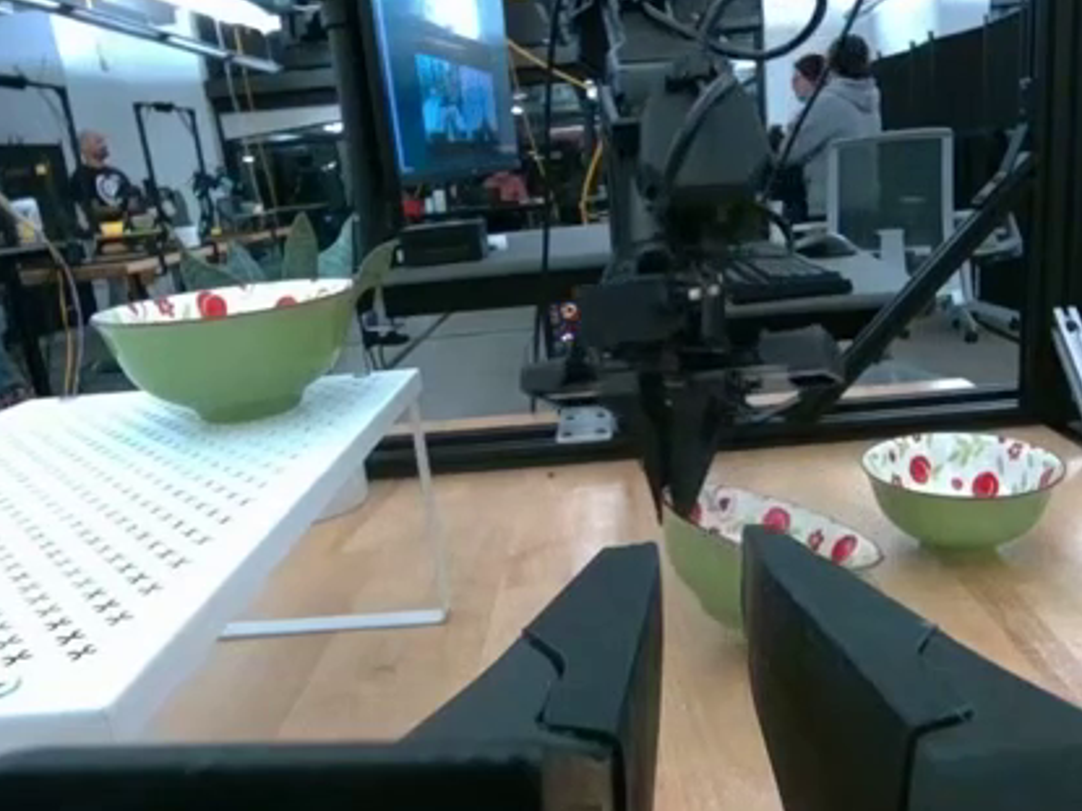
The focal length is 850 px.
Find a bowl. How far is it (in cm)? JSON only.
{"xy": [994, 468], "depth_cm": 55.5}
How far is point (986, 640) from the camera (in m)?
0.431
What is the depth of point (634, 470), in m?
0.732
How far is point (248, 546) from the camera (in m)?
0.249
